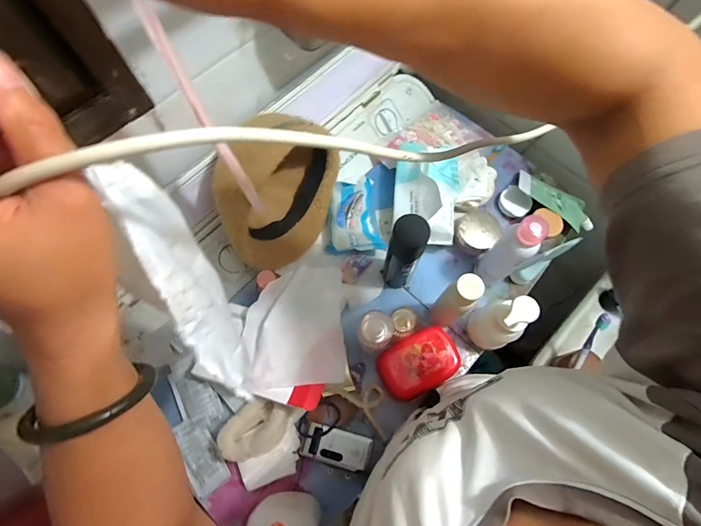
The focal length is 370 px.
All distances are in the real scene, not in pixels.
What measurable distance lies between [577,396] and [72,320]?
0.958ft

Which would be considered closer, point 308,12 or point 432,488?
point 308,12

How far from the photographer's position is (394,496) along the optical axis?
0.269 m

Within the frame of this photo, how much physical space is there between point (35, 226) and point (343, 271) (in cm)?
52.7

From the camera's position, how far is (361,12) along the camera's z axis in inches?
7.47

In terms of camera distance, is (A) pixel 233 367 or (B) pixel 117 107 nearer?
(A) pixel 233 367

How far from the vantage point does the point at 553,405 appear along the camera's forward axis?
0.796 ft

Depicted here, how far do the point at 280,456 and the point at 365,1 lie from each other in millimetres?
585

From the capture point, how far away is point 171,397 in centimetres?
59.8

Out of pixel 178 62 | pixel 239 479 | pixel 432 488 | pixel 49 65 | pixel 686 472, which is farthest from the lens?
pixel 239 479

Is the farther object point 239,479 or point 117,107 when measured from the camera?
point 239,479

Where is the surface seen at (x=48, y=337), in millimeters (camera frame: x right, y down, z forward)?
(-145, 36, 179)

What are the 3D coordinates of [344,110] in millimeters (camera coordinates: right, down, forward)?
(-12, -303, 742)

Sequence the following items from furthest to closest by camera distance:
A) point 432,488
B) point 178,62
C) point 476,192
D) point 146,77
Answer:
point 476,192 → point 146,77 → point 178,62 → point 432,488

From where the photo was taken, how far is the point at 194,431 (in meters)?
0.593

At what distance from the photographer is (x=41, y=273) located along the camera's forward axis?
159mm

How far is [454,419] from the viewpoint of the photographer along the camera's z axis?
0.306 m

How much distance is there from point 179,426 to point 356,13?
0.613 m

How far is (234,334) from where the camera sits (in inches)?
15.19

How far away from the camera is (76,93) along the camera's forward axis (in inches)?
16.77

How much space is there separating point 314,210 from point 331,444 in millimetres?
404

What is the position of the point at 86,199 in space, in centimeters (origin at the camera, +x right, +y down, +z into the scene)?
(-11.9, -2.9, 16.8)

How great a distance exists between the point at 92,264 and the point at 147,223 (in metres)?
0.078
